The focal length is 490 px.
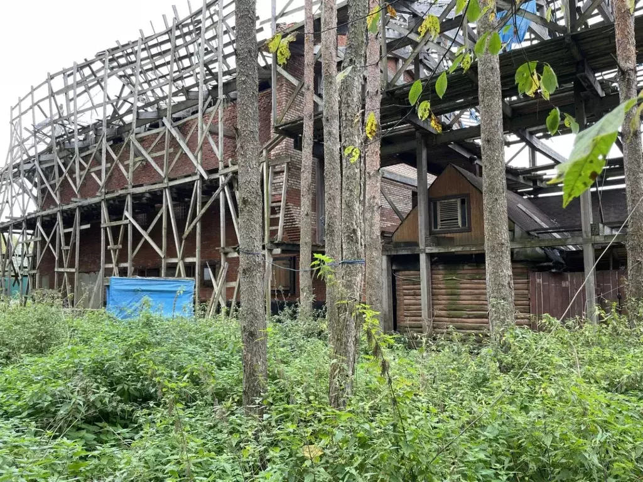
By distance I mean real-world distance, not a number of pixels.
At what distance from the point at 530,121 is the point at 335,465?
10441 millimetres

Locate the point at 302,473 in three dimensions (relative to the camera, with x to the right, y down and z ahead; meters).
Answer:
(-0.13, 1.55, 3.25)

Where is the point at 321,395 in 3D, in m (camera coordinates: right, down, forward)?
(0.00, 1.51, 4.74)

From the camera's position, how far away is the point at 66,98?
22188mm

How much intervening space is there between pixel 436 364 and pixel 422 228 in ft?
24.1

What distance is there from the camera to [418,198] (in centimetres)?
1291

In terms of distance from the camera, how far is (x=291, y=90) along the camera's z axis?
1606 cm

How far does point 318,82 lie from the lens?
53.7ft

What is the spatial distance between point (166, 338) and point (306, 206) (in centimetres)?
587

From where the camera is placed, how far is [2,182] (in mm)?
25516

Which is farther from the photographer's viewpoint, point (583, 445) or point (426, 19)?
point (583, 445)

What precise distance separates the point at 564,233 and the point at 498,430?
1127cm

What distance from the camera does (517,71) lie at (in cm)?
188

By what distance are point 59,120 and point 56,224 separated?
4.91 m

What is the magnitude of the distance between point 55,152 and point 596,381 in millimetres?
23989

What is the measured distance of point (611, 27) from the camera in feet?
28.2

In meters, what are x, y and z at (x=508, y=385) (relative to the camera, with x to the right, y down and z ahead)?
(1.46, 1.13, 3.81)

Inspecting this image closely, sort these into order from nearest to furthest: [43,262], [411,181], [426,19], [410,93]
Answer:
[410,93]
[426,19]
[411,181]
[43,262]

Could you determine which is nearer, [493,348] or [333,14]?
[493,348]

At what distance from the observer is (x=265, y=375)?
16.1 ft

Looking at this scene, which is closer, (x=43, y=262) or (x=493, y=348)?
(x=493, y=348)

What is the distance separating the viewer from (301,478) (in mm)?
3240

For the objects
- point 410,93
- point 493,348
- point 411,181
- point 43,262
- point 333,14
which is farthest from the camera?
point 43,262
